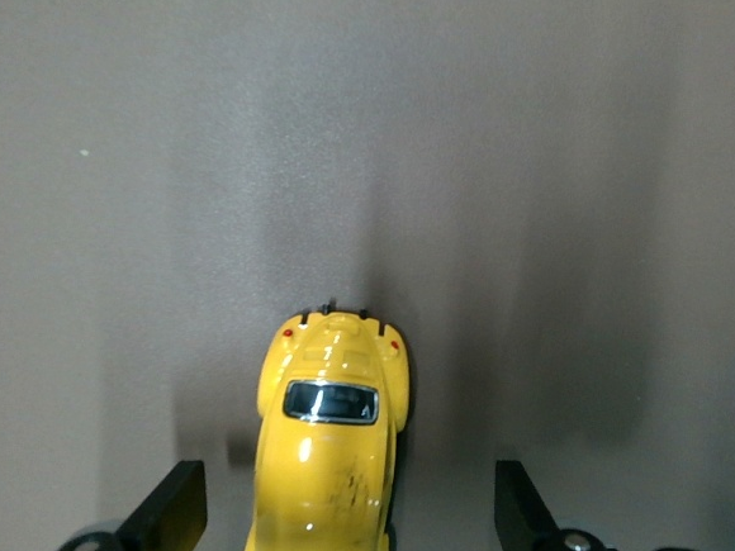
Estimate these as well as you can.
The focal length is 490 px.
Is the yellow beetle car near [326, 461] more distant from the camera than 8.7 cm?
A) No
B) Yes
B)

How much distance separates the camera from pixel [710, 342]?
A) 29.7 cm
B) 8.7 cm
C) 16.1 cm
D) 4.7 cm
C)

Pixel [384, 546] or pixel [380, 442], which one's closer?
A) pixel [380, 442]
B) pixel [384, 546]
A)

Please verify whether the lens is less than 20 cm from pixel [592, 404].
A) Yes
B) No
A)

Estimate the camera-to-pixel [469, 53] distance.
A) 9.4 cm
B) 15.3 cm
B)

